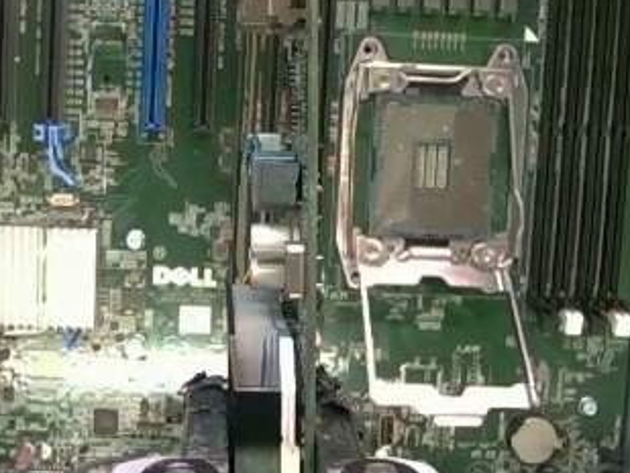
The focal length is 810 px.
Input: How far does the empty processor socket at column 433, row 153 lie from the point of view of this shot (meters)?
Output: approx. 0.336 m
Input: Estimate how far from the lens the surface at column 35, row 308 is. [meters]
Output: approx. 0.322 m
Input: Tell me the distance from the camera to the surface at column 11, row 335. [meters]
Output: approx. 0.327 m
